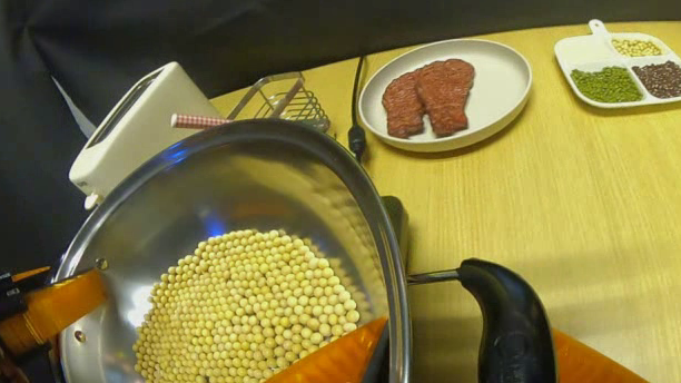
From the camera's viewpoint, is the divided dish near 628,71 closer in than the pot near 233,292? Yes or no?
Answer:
No.
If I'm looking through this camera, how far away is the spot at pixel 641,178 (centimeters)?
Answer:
23.0 cm.
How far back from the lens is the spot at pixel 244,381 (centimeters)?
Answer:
17.9 cm.
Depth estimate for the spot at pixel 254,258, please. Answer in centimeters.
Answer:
23.6 cm.
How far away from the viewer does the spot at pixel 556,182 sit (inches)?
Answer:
10.8 in.
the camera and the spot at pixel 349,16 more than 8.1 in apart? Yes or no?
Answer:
Yes.
